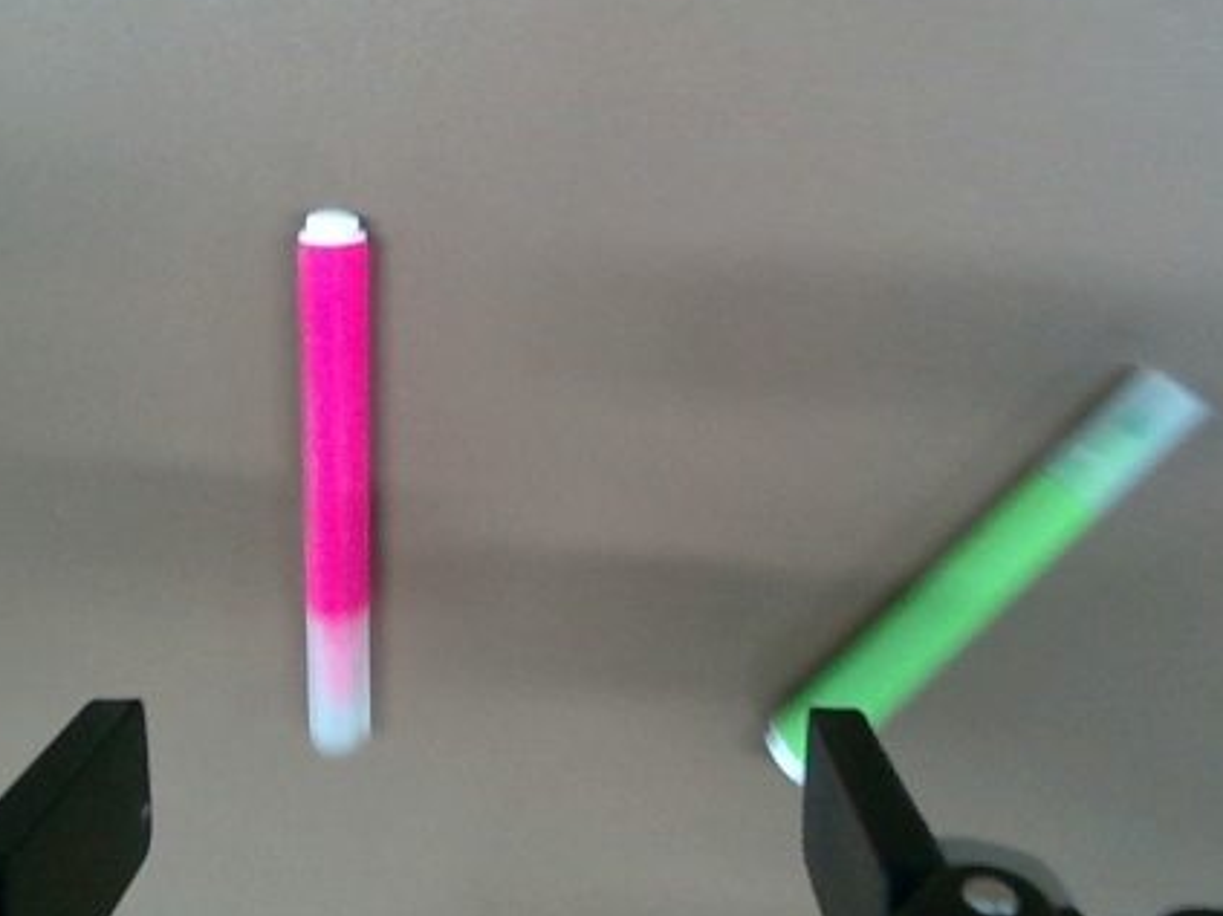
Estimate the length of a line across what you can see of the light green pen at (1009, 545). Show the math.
Actual size ≈ 13.2 cm
Opposite edges: (782, 763), (1179, 384)
Size in pixels = √((1179 − 782)² + (763 − 384)²) = 549 px
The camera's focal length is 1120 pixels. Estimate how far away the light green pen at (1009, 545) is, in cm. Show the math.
Depth = focal length × actual size / size in pixels = 1120 × 13.2 / 549 = 26.9 cm
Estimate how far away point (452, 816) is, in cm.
29.4
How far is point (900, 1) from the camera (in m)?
0.24
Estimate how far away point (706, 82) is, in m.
0.25
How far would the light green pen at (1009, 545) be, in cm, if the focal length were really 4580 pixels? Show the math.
Depth = focal length × actual size / size in pixels = 4580 × 13.2 / 549 = 110.1 cm
